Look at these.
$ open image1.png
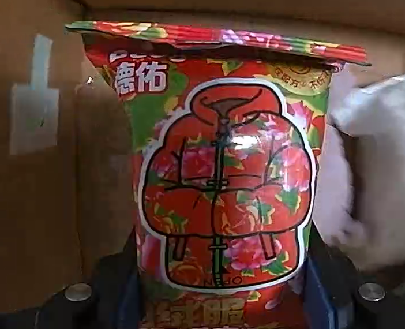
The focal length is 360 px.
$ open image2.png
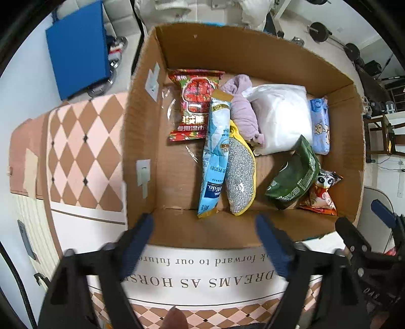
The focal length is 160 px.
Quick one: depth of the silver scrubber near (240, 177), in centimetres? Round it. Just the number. 21
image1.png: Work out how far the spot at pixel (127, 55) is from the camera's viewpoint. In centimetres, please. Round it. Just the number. 8
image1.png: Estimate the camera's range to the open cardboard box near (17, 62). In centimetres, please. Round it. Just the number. 13
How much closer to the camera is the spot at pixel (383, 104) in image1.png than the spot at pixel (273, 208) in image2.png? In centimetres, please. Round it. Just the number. 10
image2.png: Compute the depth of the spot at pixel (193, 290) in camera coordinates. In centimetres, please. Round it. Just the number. 26
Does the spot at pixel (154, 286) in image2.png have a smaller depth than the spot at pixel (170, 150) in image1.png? no
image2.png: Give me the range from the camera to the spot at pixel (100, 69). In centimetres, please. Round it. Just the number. 43
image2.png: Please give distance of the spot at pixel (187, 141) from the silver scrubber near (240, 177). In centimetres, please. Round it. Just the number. 10
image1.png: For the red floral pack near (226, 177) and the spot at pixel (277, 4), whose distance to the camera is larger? spot at pixel (277, 4)
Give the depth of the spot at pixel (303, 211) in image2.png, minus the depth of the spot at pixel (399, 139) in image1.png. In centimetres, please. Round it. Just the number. 8
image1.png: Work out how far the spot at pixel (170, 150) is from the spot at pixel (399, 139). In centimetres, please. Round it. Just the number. 12
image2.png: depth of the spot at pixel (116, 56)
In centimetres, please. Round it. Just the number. 46
